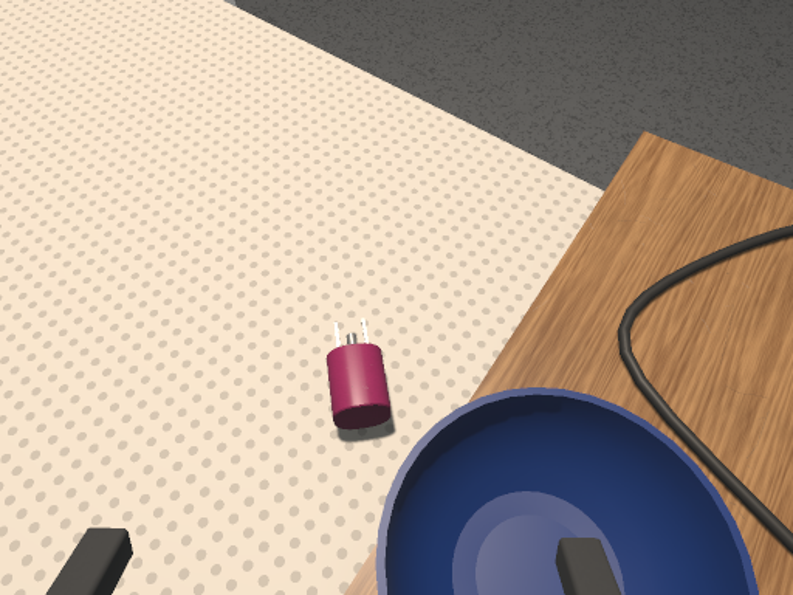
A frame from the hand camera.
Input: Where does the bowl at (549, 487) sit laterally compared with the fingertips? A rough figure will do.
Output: 7 centimeters right
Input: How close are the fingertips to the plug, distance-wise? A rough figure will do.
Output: 13 centimeters
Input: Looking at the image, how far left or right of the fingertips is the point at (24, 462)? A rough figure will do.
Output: 15 centimeters left
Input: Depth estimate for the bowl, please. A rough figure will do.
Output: 24 centimeters
